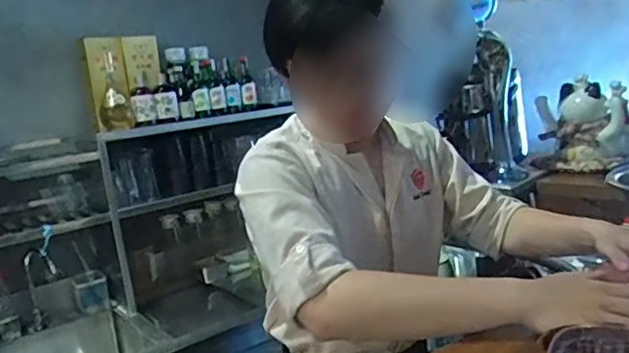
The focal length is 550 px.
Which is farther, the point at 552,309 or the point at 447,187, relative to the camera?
the point at 447,187

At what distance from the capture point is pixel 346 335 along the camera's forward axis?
27.81 inches

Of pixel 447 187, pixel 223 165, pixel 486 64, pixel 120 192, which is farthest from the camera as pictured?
pixel 223 165

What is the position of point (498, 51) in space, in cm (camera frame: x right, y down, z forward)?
(44.8, -30.3, 133.0)

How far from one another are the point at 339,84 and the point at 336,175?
14.6cm

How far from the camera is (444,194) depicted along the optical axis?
1.014 meters

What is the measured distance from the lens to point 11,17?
1790mm

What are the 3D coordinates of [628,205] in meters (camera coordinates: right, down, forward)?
(0.765, 0.071, 1.333)

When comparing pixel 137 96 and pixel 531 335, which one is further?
pixel 137 96

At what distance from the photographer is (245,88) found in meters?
2.032

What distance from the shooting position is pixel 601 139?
1.443 m

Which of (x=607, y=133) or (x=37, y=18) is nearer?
(x=607, y=133)

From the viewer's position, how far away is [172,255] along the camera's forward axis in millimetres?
2037

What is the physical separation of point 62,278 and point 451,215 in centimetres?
143.6

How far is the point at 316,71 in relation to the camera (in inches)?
32.52

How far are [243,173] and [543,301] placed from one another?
1.548ft

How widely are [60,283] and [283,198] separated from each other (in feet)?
4.609

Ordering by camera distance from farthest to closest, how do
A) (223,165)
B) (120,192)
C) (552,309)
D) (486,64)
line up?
1. (223,165)
2. (120,192)
3. (486,64)
4. (552,309)

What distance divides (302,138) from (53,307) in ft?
4.581

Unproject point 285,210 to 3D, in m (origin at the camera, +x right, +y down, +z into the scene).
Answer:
(-0.041, 0.048, 0.775)

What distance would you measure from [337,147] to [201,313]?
4.435 feet

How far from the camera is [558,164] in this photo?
1.529 meters

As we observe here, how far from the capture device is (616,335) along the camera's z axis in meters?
0.557
